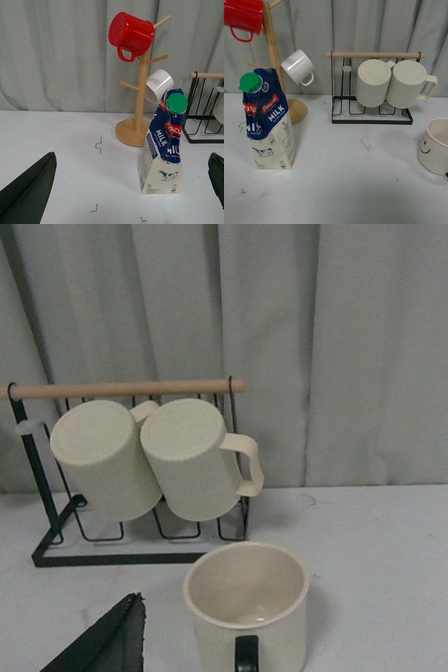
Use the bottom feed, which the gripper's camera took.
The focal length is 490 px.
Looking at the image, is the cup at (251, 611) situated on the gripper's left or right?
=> left
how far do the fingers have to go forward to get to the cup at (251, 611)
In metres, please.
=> 0.253
